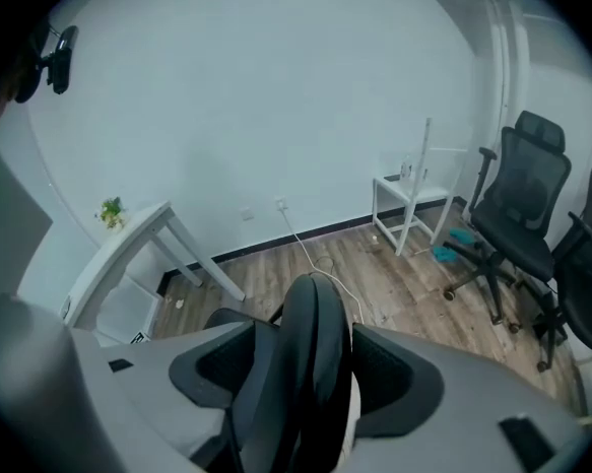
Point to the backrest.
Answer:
(308, 328)

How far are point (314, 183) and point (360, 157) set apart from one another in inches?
14.53

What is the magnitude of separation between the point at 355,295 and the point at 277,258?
664mm

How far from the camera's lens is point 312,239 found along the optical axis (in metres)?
1.301

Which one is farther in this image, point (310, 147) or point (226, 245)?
point (226, 245)

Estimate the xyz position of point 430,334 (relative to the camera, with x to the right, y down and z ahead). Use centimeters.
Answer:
(71.1, 51.2, 54.7)

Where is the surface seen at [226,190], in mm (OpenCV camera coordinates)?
(-465, -314, 973)

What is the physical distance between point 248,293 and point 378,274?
912 millimetres

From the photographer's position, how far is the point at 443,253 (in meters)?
0.834

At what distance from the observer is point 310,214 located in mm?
1180

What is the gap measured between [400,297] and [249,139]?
1288 millimetres

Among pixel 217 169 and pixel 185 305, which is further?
pixel 185 305

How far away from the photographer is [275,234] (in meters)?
1.256

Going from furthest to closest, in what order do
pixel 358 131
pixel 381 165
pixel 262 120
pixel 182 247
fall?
pixel 182 247 > pixel 381 165 > pixel 358 131 > pixel 262 120

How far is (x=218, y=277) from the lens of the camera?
822mm

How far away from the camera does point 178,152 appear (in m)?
0.760

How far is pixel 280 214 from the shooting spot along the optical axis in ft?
3.763

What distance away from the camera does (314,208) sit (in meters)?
1.154
